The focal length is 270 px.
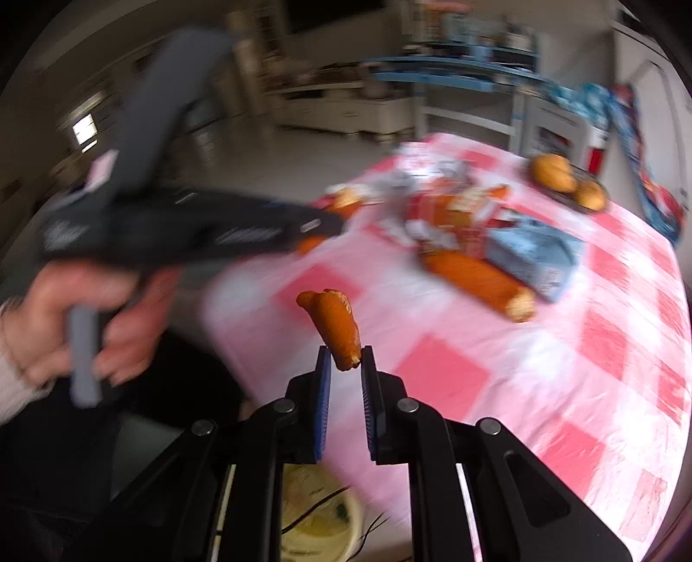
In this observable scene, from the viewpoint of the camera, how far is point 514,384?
0.456ft

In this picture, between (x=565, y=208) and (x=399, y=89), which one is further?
(x=399, y=89)

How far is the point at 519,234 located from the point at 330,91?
182.7 centimetres

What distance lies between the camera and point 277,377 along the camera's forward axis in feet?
0.546

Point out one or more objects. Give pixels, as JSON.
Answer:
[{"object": "yellowish bin", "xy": [320, 518]}]

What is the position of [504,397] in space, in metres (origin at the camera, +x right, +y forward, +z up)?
(0.099, 0.135, -0.067)

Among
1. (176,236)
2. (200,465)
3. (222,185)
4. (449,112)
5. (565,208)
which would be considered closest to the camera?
(200,465)

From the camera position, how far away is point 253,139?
2092 mm

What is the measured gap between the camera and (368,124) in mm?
1358

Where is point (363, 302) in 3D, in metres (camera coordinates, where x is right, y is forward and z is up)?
(0.013, 0.199, -0.009)

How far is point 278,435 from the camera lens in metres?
0.064

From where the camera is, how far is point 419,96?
114.6 cm

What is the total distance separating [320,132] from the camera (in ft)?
5.987

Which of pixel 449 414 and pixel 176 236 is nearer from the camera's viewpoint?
pixel 176 236

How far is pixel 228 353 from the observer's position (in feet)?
0.603

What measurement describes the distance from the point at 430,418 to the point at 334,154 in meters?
1.619

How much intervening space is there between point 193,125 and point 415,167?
4.907 metres

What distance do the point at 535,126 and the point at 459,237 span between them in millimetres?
1125
